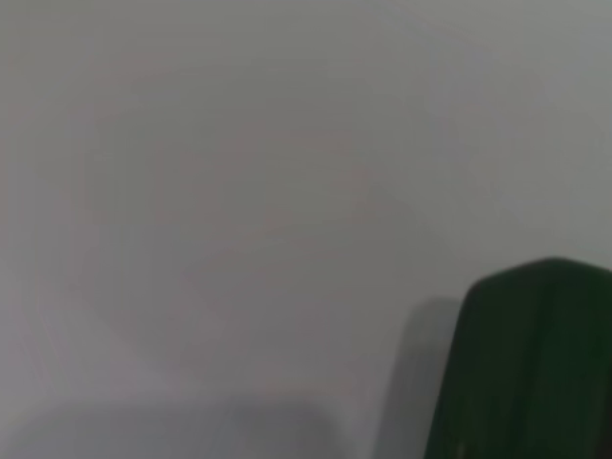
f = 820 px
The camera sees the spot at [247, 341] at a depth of 0.263 m.
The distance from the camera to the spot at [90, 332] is 0.271 m.
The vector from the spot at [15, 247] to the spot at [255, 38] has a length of 0.112 m.
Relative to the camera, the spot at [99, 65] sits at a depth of 0.294 m.
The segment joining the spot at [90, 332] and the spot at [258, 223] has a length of 0.067 m.
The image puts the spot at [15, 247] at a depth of 0.281 m.
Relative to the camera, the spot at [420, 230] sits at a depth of 0.264 m.
